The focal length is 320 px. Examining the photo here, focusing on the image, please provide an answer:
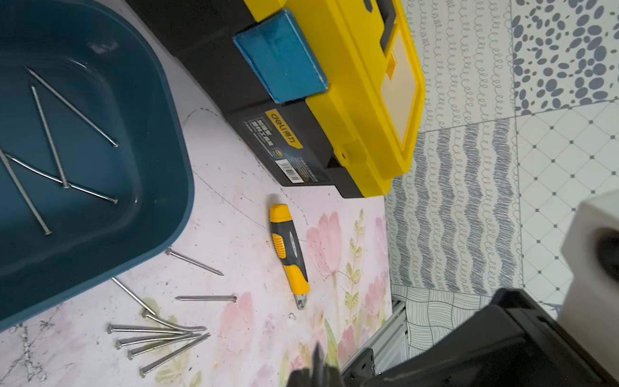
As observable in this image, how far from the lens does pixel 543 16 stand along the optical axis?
1.985 ft

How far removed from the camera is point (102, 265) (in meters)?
0.21

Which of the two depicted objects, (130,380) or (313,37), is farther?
(130,380)

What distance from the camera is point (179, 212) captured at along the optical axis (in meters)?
0.26

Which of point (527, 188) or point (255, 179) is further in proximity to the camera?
point (527, 188)

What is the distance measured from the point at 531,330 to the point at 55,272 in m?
0.28

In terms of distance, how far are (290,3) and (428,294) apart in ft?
2.35

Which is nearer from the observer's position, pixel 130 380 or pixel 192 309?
pixel 130 380

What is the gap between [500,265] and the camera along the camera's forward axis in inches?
26.55

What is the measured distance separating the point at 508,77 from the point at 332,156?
510mm

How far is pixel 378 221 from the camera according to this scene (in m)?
0.71

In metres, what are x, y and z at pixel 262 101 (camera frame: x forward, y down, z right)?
(0.324, -0.085, -0.047)

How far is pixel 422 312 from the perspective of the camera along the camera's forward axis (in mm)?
785

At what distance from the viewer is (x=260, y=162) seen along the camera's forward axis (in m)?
0.42

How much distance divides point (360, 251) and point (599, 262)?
52.8cm

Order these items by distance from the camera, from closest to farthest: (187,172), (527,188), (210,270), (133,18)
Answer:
1. (187,172)
2. (133,18)
3. (210,270)
4. (527,188)

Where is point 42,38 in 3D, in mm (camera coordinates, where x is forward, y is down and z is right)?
(222, -98, -181)

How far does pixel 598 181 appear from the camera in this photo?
56.8cm

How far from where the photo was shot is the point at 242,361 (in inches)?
14.81

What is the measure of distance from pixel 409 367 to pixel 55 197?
0.26m

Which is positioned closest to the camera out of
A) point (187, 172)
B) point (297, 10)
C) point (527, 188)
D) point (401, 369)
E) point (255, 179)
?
point (401, 369)

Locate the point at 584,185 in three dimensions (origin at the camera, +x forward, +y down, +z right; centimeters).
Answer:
(58.1, -1.3, 50.5)

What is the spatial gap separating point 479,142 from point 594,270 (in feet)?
2.11
